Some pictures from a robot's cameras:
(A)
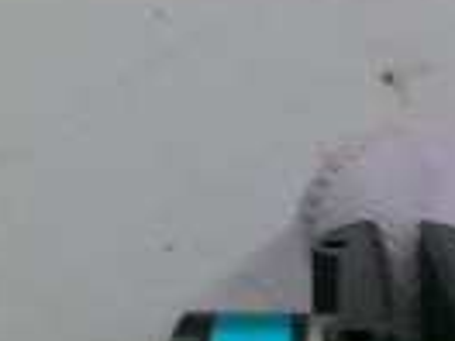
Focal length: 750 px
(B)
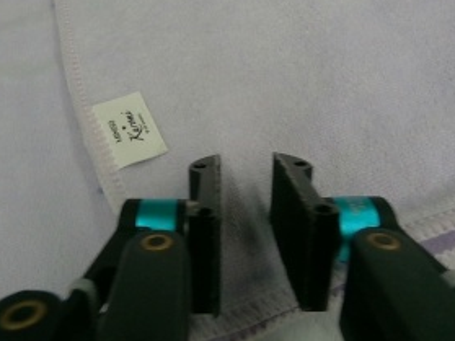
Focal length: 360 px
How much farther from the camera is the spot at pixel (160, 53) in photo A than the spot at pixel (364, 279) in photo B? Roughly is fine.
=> 113 mm
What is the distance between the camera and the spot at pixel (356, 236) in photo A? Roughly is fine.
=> Approx. 103 mm
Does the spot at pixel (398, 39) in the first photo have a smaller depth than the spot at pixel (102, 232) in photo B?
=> Nope
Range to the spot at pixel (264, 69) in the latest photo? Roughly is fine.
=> Approx. 176 mm
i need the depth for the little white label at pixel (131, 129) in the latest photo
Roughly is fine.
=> Approx. 165 mm
